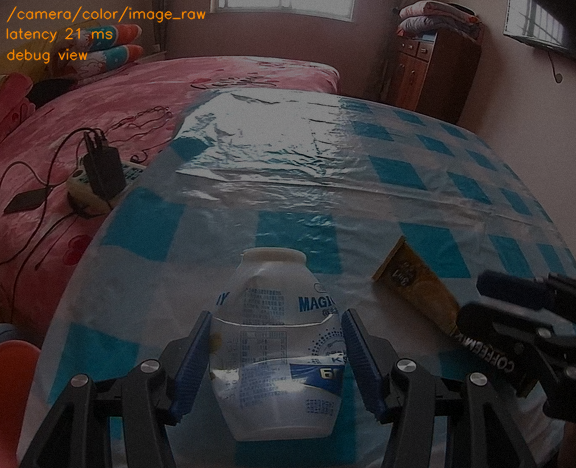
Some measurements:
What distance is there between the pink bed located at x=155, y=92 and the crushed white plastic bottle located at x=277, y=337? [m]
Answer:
0.957 m.
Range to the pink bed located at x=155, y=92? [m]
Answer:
0.734 m.
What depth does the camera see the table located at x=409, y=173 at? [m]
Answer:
0.266 m.
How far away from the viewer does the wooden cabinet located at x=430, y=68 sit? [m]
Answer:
1.106 m.
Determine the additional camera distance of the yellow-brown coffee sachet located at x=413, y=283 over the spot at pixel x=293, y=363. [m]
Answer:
0.051 m.
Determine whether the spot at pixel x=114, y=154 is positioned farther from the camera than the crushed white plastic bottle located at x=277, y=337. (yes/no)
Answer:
Yes.
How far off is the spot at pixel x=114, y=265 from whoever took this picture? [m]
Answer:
0.138 m.
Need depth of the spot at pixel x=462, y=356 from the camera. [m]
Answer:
0.123 m.
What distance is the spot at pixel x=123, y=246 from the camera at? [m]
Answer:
0.148 m.
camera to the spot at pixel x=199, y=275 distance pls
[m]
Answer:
0.150 m.
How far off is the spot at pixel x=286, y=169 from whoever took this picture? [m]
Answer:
0.239 m.
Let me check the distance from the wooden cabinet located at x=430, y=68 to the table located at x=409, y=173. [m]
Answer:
1.419 m.
